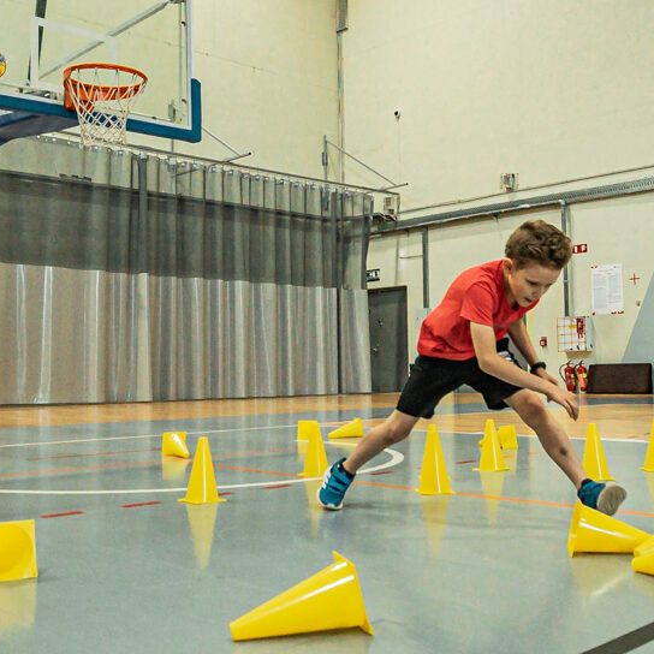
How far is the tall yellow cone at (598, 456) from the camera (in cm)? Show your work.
Endpoints: (589, 423), (607, 481)
Actual size ≈ 32.6 cm
Apparent size = √((607 - 589)² + (481 - 423)²) = 61 px
Focal length ≈ 810 px
Distance from the camera = focal length × actual size / apparent size = 810 × 32.6 / 61 = 432.9 cm
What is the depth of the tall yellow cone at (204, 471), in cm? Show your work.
Endpoints: (200, 437), (216, 503)
Actual size ≈ 31.9 cm
Apparent size = √((216 - 200)² + (503 - 437)²) = 68 px
Distance from the camera = focal length × actual size / apparent size = 810 × 31.9 / 68 = 380.0 cm
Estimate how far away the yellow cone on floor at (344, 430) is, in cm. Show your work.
Endpoints: (328, 434), (363, 431)
Actual size ≈ 30.1 cm
Apparent size = √((363 - 328)² + (434 - 431)²) = 35 px
Distance from the camera = focal length × actual size / apparent size = 810 × 30.1 / 35 = 696.6 cm
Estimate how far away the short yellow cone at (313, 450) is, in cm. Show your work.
Endpoints: (317, 423), (307, 479)
Actual size ≈ 32.9 cm
Apparent size = √((317 - 307)² + (479 - 423)²) = 57 px
Distance from the camera = focal length × actual size / apparent size = 810 × 32.9 / 57 = 467.5 cm
